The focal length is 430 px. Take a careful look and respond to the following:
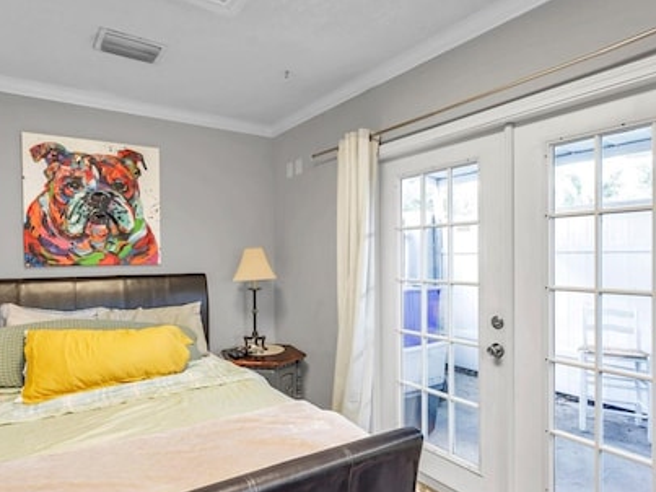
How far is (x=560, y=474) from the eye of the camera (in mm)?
2038

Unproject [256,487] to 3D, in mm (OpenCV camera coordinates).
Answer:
(-188, 621, 1066)

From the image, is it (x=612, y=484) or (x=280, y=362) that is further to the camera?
(x=280, y=362)

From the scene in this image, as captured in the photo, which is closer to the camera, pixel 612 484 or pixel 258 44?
pixel 612 484

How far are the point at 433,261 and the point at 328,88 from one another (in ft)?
4.70

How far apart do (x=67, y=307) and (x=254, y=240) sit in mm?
1568

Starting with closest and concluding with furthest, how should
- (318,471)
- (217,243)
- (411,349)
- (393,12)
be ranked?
(318,471), (393,12), (411,349), (217,243)

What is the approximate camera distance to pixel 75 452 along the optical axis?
138 centimetres

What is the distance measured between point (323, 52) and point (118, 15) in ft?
3.67

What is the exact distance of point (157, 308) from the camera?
9.91 ft

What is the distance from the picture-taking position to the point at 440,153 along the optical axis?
2507mm

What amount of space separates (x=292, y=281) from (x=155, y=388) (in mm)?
1702

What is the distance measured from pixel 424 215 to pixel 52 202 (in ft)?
8.07

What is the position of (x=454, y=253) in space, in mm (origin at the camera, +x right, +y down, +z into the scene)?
(689, 44, 2450)

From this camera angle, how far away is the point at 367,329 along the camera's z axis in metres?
2.76

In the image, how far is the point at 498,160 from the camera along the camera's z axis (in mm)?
2231

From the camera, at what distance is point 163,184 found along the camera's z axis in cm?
324

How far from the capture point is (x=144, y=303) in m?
3.01

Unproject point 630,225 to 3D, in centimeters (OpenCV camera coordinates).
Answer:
(119, -8, 183)

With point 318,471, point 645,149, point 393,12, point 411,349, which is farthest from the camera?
point 411,349

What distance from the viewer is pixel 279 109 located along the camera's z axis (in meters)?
3.41

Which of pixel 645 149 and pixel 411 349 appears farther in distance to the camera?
pixel 411 349

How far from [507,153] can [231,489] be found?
191 cm
